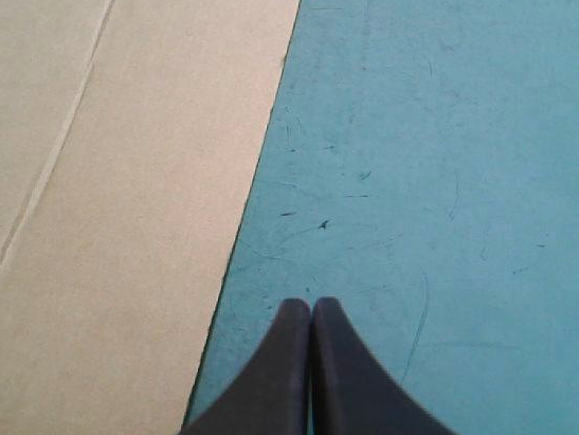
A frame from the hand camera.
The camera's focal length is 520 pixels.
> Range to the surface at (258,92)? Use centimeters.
Maybe 27.3cm.
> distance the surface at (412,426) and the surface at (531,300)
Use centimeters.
The distance is about 18.9cm.
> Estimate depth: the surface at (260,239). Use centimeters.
Around 24.8cm.
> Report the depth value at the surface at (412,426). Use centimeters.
7.1cm or so.
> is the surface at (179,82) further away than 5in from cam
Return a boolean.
True
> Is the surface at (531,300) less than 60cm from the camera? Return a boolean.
True
